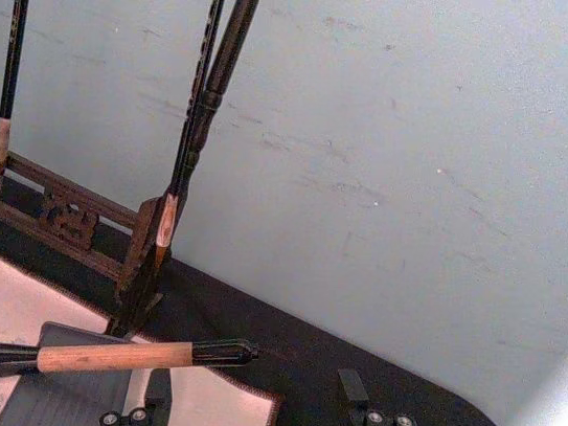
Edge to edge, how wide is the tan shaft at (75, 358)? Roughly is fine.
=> 13 mm.
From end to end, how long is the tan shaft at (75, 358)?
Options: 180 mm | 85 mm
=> 85 mm
